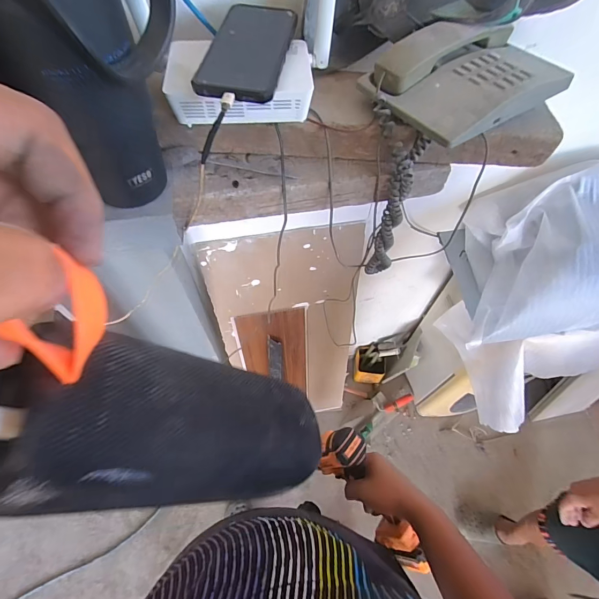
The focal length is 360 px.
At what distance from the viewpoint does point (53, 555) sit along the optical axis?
122.1 cm

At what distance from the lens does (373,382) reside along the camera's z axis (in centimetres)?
146.7

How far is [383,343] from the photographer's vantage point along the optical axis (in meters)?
1.439

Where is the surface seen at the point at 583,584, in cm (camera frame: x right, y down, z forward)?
(92.4, 92.8, 115.8)

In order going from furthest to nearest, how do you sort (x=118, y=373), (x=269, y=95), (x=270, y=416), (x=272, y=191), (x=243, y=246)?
(x=243, y=246)
(x=272, y=191)
(x=269, y=95)
(x=270, y=416)
(x=118, y=373)

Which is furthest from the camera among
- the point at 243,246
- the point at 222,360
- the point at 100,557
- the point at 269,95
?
the point at 100,557

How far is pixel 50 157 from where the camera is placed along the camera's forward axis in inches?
4.35

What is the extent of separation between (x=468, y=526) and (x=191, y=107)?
4.961ft

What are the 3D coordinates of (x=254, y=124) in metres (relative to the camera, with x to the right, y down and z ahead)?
(-0.052, -0.200, 0.406)

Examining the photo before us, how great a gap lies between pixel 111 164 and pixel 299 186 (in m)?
0.201

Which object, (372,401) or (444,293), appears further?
(372,401)

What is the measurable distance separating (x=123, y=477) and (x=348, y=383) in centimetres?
144.5

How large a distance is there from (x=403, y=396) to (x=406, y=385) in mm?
51

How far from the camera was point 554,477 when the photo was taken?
1319 mm

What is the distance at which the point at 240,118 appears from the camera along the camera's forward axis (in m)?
0.395

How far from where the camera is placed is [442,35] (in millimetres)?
402

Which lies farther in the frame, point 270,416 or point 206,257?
point 206,257

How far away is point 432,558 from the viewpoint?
1.486 ft

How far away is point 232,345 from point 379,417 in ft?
2.386

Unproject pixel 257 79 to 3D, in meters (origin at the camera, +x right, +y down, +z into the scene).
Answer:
(-0.042, -0.217, 0.351)

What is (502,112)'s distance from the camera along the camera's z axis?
1.241ft

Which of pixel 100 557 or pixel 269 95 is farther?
pixel 100 557

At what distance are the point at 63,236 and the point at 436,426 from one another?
1537mm
